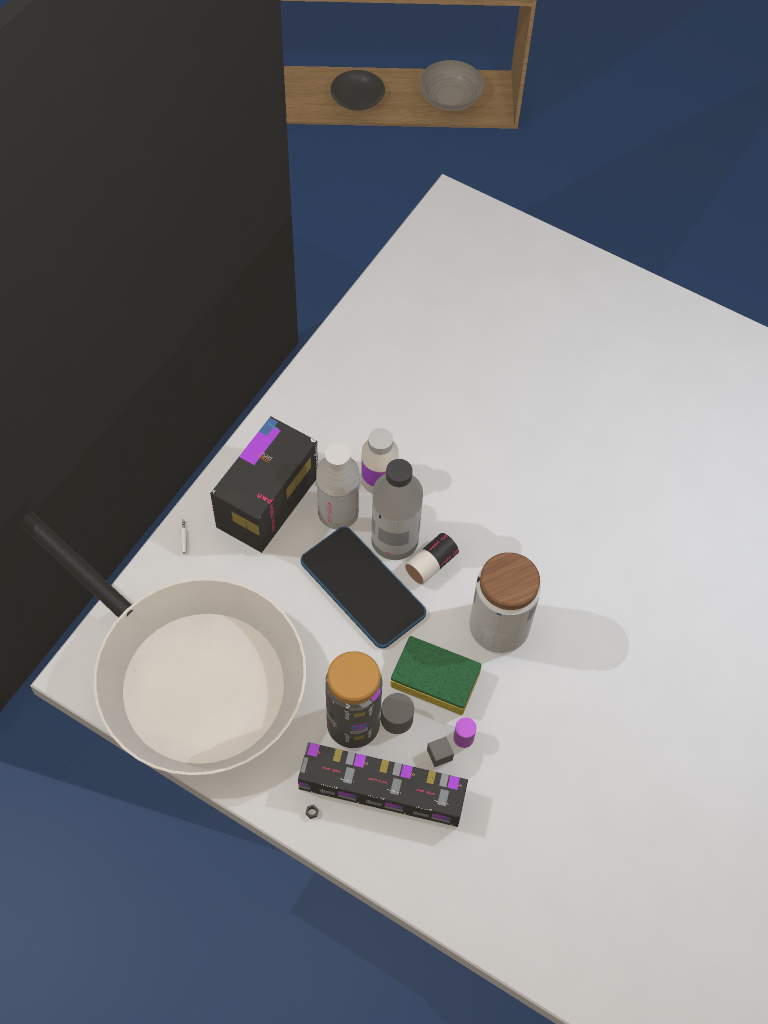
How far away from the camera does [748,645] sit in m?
1.609

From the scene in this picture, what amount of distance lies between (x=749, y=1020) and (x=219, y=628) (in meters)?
0.723

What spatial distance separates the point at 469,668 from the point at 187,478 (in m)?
1.013

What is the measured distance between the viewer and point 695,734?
1553 mm

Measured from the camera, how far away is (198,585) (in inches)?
62.51

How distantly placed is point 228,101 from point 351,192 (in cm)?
89.6

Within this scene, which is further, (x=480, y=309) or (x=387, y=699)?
(x=480, y=309)

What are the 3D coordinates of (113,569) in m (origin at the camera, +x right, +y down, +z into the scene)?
(-0.469, 0.100, 2.336)

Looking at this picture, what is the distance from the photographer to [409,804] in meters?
1.466

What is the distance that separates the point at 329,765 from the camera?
1.486 m

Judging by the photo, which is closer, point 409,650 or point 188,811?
point 409,650

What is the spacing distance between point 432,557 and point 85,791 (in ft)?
2.774

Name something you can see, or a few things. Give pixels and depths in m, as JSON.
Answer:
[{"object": "cylinder", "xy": [397, 713], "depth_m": 1.521}, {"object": "sponge", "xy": [435, 675], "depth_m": 1.551}]

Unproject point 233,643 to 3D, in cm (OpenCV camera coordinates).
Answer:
(-17.8, 15.5, 159.1)

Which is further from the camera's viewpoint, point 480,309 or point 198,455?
point 198,455

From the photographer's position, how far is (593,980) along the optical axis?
1.416 m

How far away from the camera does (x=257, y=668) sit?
1.576 metres

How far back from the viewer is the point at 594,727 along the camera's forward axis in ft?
5.099
